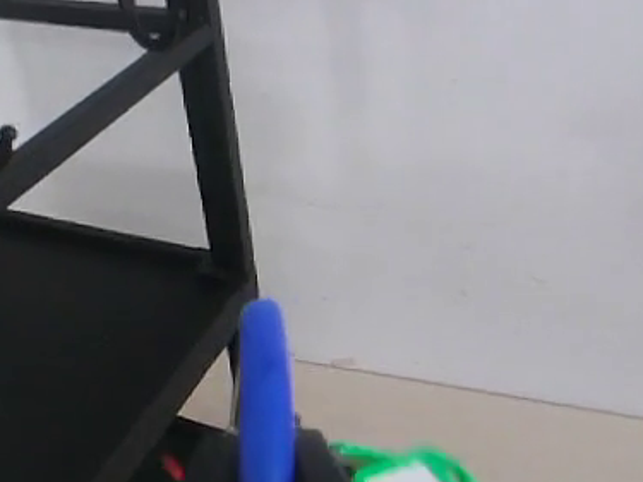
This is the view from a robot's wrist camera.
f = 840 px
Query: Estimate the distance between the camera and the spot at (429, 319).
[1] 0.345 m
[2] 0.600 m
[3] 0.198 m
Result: [2]
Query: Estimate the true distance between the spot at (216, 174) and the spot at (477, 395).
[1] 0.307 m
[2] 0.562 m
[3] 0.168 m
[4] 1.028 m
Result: [1]
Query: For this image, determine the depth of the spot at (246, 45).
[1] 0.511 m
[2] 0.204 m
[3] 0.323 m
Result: [1]
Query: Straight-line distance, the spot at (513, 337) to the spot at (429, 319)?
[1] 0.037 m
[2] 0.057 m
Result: [2]
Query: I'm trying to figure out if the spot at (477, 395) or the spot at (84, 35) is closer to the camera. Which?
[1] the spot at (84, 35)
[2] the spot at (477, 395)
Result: [1]
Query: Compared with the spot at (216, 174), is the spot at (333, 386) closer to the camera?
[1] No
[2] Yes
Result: [1]
